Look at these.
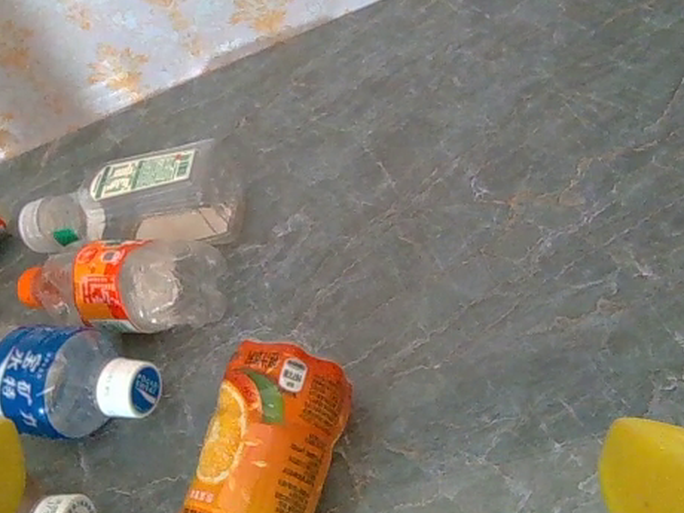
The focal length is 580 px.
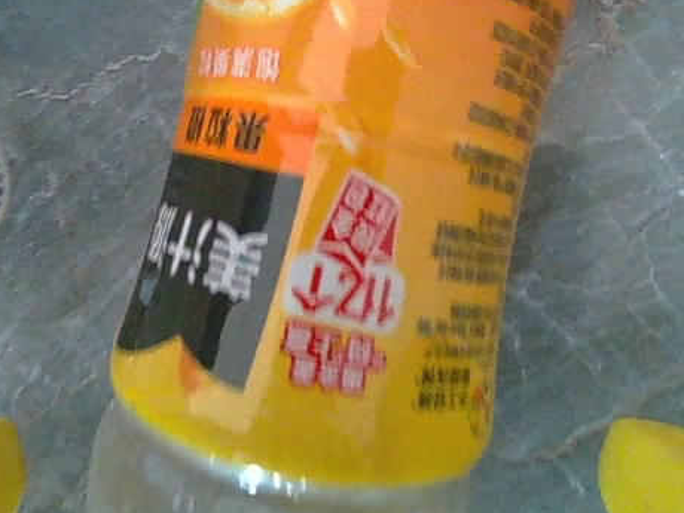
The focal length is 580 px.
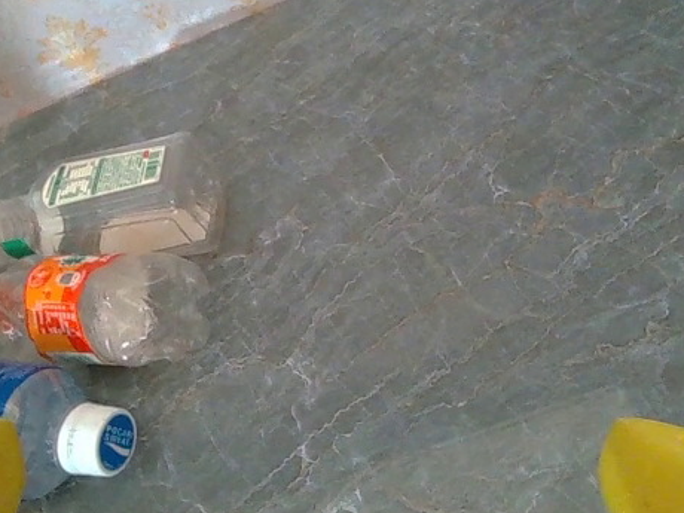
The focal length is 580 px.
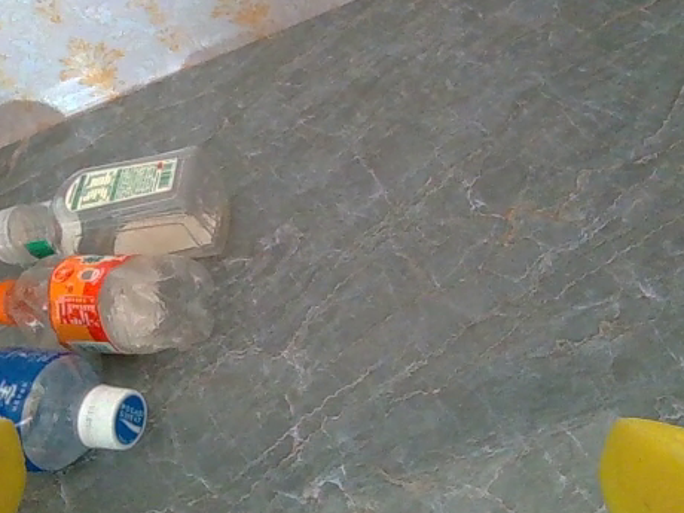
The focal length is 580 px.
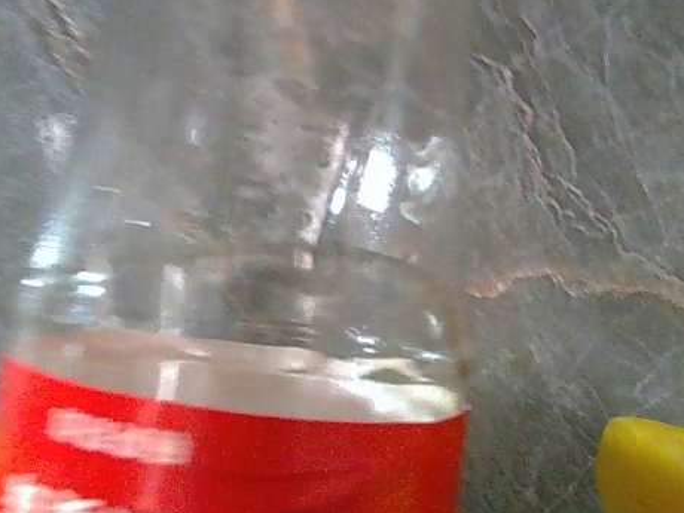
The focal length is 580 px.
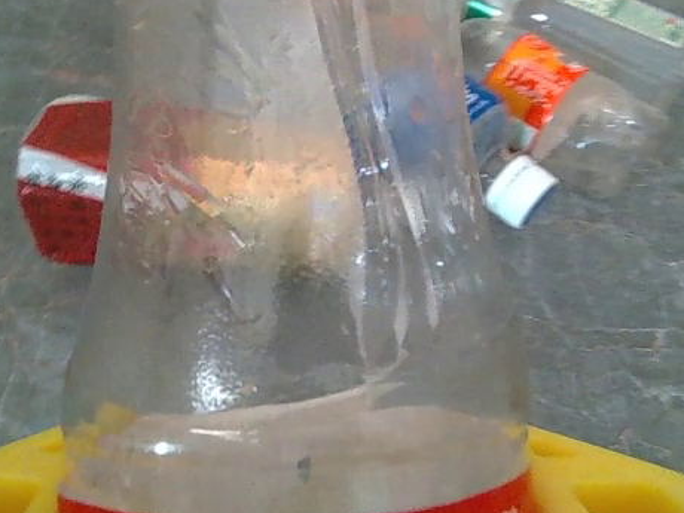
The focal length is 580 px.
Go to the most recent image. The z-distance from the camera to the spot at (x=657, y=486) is 7.4 cm.
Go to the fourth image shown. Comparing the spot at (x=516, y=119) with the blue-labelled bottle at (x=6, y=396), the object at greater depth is the spot at (x=516, y=119).
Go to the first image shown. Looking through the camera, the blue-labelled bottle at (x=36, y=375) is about 30.1 cm away.
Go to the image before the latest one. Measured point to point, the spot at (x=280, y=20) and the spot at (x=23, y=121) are 5.8 cm apart.
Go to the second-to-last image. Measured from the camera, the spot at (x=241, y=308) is 11.1 cm away.
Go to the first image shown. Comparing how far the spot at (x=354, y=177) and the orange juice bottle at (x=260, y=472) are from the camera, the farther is the spot at (x=354, y=177).
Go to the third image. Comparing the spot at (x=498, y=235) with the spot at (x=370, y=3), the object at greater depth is the spot at (x=370, y=3).
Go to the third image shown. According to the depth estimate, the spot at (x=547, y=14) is 37.4 cm from the camera.
